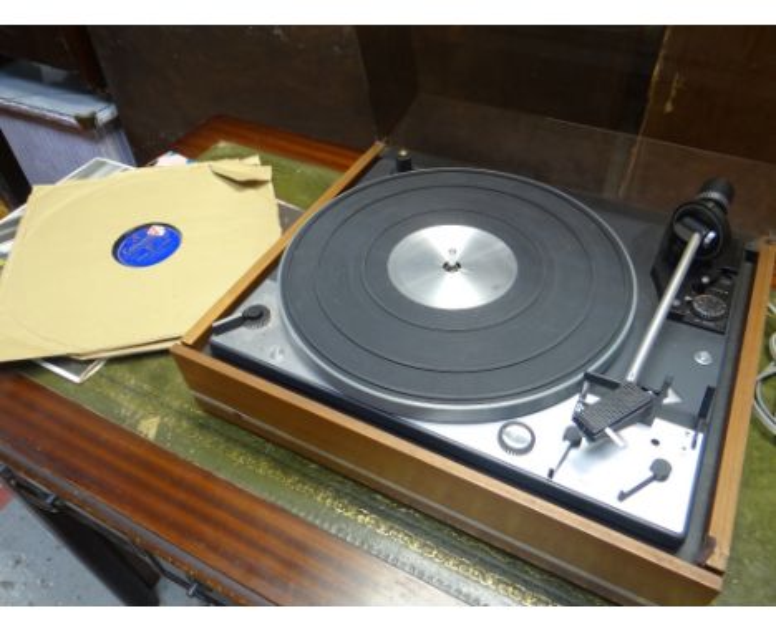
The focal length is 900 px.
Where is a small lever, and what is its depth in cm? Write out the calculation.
Pixel: (242, 318)
Endpoints: (211, 330), (267, 310)
Apparent span = sqrt((267 - 211)^2 + (330 - 310)^2) = 59 px
Physical span ≈ 4.6 cm
Depth = focal length * physical span / apparent span = 900 * 4.6 / 59 = 70.2 cm
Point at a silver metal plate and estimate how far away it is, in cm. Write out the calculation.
Pixel: (451, 267)
Endpoints: (388, 265), (516, 269)
Apparent span = sqrt((516 - 388)^2 + (269 - 265)^2) = 128 px
Physical span ≈ 10.0 cm
Depth = focal length * physical span / apparent span = 900 * 10.0 / 128 = 70.3 cm
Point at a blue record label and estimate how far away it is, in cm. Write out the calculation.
Pixel: (146, 246)
Endpoints: (113, 256), (179, 236)
Apparent span = sqrt((179 - 113)^2 + (256 - 236)^2) = 69 px
Physical span ≈ 6.5 cm
Depth = focal length * physical span / apparent span = 900 * 6.5 / 69 = 84.8 cm
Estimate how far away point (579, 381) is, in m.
0.616
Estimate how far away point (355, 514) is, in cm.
66.5
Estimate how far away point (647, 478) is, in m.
0.573
